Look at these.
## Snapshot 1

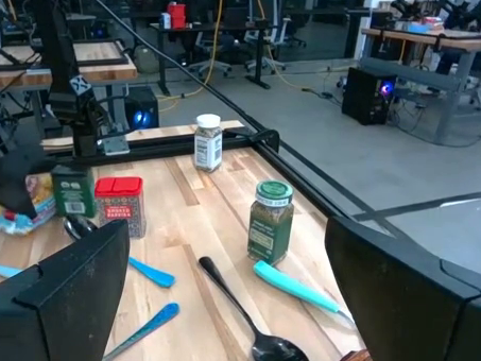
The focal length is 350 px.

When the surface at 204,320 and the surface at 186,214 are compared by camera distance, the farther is the surface at 186,214.
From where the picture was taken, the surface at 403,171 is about 274 centimeters away.
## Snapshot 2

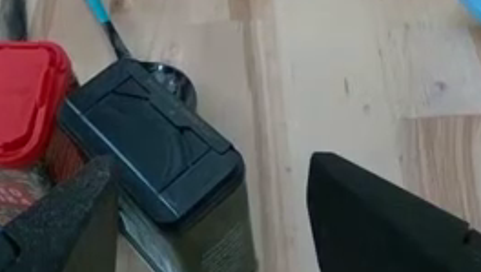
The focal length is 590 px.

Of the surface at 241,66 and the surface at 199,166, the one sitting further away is the surface at 241,66.
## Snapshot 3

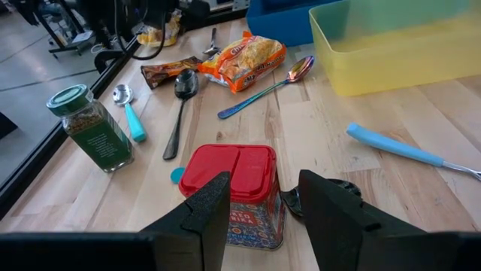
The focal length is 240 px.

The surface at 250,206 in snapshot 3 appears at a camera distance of 15 centimeters.
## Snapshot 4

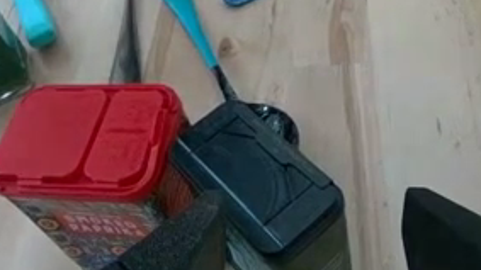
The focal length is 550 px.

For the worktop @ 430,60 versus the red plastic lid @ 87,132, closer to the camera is the red plastic lid.
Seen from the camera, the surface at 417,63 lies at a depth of 29 centimeters.
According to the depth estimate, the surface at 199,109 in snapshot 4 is 30 centimeters from the camera.
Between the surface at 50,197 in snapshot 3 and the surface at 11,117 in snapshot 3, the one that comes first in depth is the surface at 50,197 in snapshot 3.
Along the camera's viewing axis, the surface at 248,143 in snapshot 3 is 30 centimeters out.
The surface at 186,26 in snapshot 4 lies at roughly 34 centimeters from the camera.
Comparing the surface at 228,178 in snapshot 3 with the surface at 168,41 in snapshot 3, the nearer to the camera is the surface at 228,178 in snapshot 3.
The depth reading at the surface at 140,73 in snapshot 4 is 32 centimeters.
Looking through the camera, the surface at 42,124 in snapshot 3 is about 248 centimeters away.
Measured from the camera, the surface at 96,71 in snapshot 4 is 33 centimeters away.
